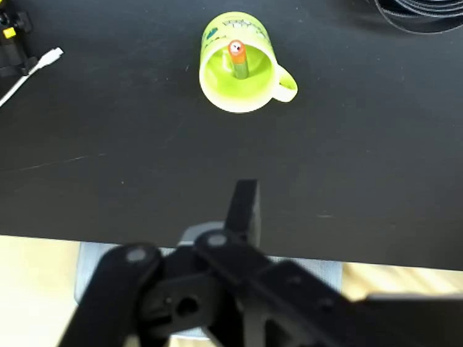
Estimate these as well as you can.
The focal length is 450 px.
required jaw opening for the lime-green mug at pixel <237, 95> = 90mm.
greater camera distance (the lime-green mug at pixel <237, 95>, the red marker at pixel <237, 49>) = The lime-green mug.
3D dist the lime-green mug at pixel <237, 95> to the red marker at pixel <237, 49> = 92mm.
